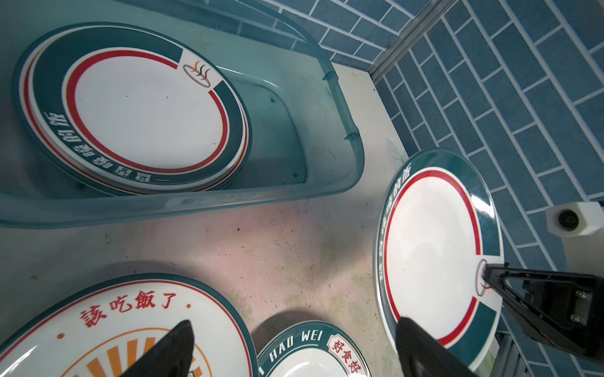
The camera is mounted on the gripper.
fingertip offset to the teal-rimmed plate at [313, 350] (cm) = right by 2.1, down by 16.5 and forward by 8.4
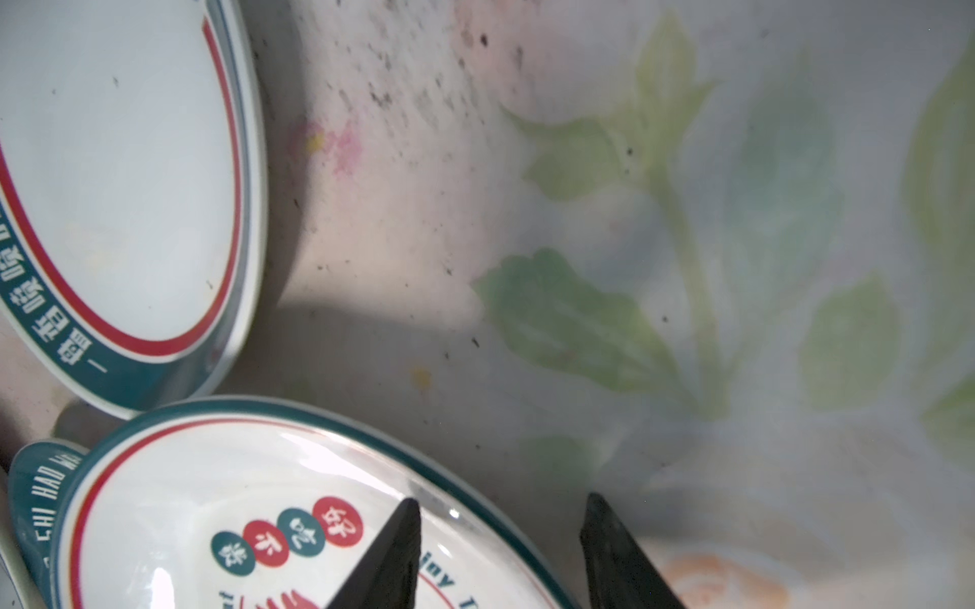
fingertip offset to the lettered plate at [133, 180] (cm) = left by 13.2, up by 7.3 and forward by 6.9
